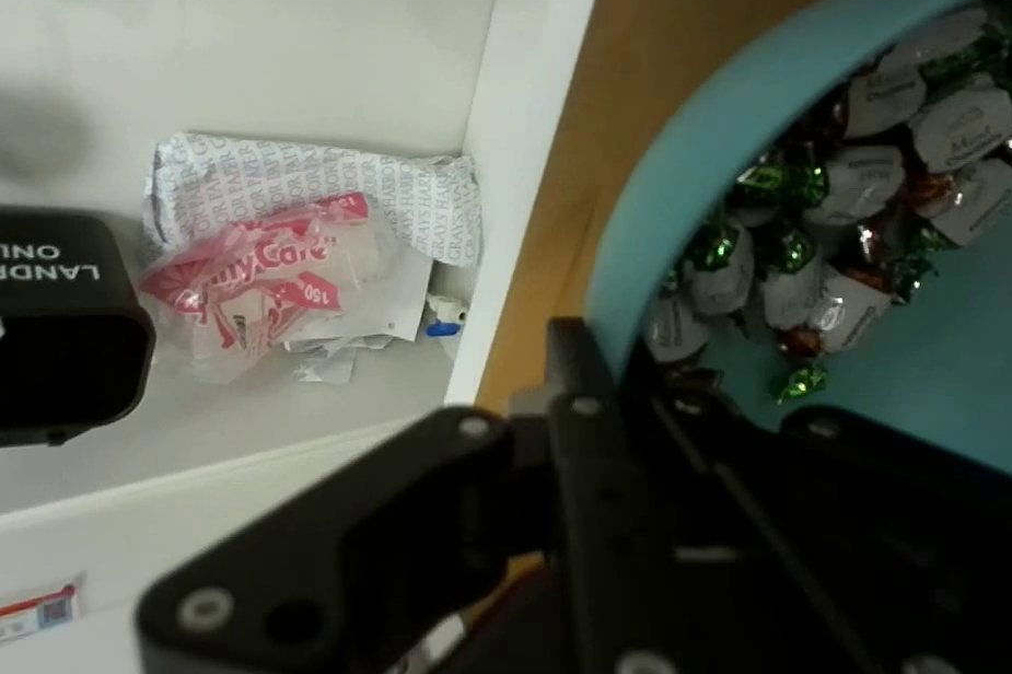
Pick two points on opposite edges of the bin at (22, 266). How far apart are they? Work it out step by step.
Actual span ≈ 19.8 cm
Edge pixels: (8, 208), (8, 444)
Apparent span = 444 - 208 = 236 px
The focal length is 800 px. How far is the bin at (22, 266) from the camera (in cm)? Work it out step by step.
Distance = focal length · actual span / apparent span = 800 · 19.8 / 236 = 67.1 cm
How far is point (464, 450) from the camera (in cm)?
11.4
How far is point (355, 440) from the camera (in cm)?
87.2
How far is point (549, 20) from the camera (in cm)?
23.0
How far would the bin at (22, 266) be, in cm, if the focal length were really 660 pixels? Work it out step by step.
Distance = focal length · actual span / apparent span = 660 · 19.8 / 236 = 55.4 cm
